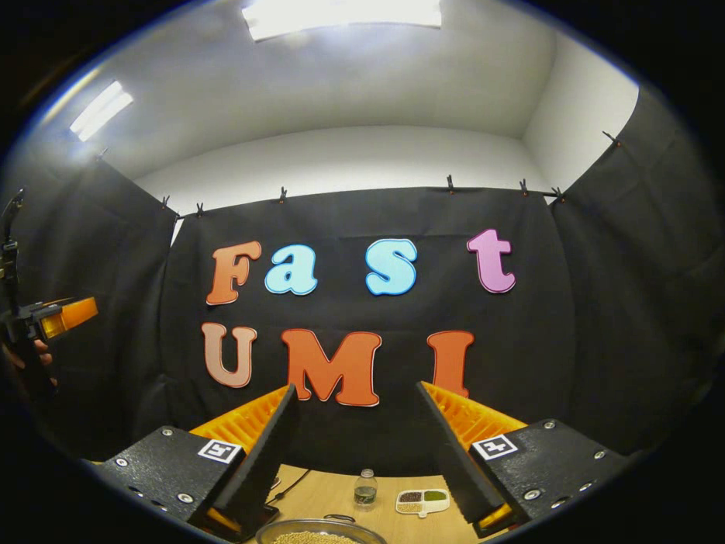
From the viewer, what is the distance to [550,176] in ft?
5.98

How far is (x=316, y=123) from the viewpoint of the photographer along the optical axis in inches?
82.06

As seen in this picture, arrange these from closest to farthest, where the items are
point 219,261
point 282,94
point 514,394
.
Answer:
point 514,394
point 219,261
point 282,94

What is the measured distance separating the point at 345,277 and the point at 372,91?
2174 mm

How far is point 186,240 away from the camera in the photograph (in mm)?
901

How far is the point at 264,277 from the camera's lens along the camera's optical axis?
2.688 feet

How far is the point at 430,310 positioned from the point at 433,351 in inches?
5.51

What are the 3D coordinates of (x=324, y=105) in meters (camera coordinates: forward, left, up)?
(1.865, 0.343, 1.824)

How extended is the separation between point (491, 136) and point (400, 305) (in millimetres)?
2765

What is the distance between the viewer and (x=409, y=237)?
0.84 metres

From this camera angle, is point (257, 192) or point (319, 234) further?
point (257, 192)

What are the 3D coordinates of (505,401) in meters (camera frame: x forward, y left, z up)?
(0.604, -0.469, -0.469)

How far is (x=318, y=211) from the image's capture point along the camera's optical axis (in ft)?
3.02

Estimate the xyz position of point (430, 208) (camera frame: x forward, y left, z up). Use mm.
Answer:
(901, -263, 277)

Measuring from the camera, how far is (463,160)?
201.8cm

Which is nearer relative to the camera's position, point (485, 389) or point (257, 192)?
point (485, 389)

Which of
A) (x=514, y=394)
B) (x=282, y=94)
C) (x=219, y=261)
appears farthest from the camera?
(x=282, y=94)

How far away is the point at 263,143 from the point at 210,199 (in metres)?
0.87

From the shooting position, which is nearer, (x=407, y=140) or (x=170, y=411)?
(x=170, y=411)

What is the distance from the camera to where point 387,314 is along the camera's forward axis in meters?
0.74

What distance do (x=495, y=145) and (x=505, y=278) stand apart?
2.33 metres

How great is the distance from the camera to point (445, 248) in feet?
2.67

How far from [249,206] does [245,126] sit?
1800mm
